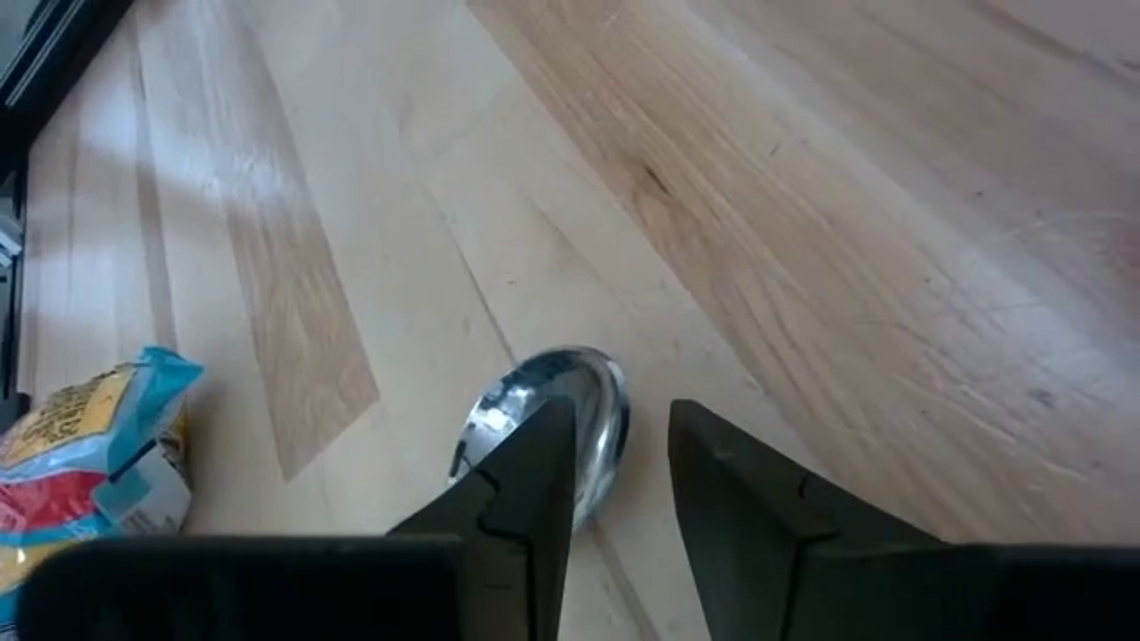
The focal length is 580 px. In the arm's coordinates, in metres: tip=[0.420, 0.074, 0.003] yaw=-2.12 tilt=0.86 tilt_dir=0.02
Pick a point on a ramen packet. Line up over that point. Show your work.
Ramen packet: pixel (93, 453)
Going straight down, the gripper lands at: (657, 429)
Gap right in the image ≈ -0.164 m
Gap up in the image ≈ 0.000 m
Image right, in the arm's axes = (cos(yaw), sin(yaw)) = (cos(-2.12), sin(-2.12)) = (-0.522, -0.853)
Image up, in the arm's axes = (-sin(yaw), cos(yaw)) = (0.853, -0.522)
Move = gap right · image right + gap up · image up = -0.164 · (-0.522, -0.853) + 0.000 · (0.853, -0.522) = (0.086, 0.140) m
Target = tip + move = (0.420, 0.074) + (0.086, 0.140) = (0.506, 0.214) m
Length of the move = √(0.086² + 0.140²) = 0.164 m
Lined up already (within 0.02 m)? 0.164 ≥ 0.02, so no
